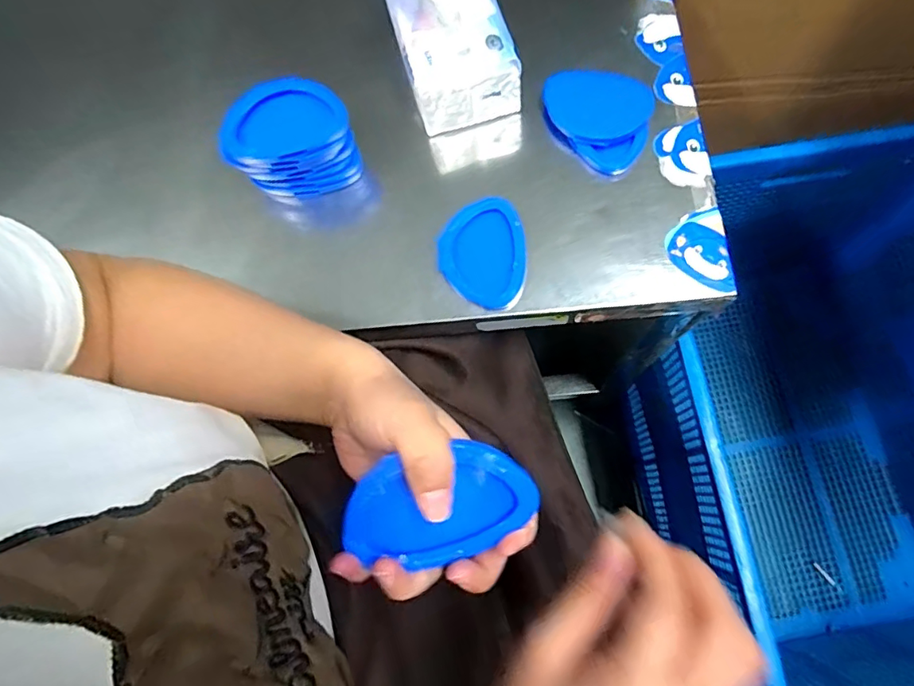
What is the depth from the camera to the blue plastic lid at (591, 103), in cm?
46.5
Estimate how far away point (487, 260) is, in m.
0.437
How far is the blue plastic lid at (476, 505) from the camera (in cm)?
26.0
